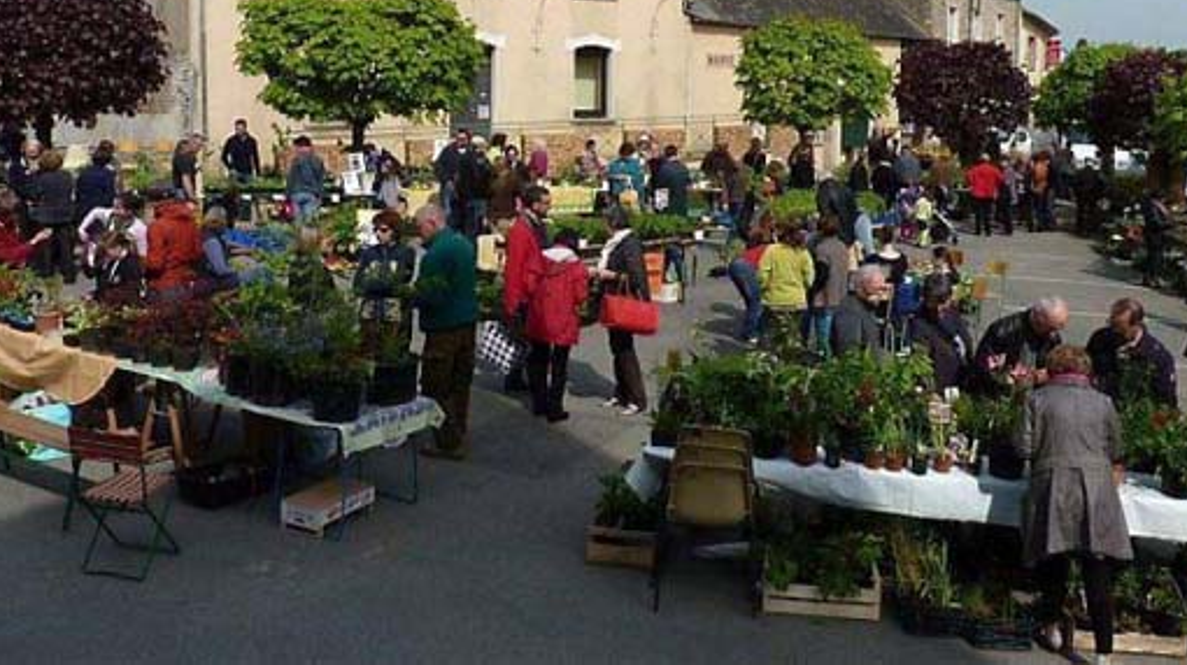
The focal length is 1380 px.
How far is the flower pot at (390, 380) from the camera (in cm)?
825.0
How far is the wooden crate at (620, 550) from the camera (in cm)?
774.2
